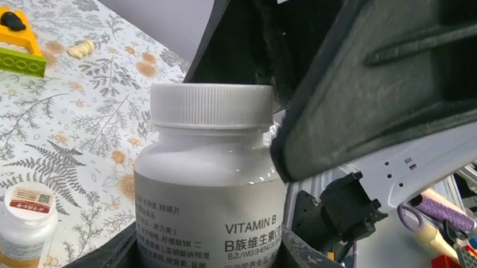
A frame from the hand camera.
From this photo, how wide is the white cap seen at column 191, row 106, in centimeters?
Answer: 1.1 centimeters.
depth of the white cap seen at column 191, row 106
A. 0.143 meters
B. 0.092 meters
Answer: B
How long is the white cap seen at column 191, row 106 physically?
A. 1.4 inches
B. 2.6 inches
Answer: A
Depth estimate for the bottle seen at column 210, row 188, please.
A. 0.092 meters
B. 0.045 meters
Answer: A
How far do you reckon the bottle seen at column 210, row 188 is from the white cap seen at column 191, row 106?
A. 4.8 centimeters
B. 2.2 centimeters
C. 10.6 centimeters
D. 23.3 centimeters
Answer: B
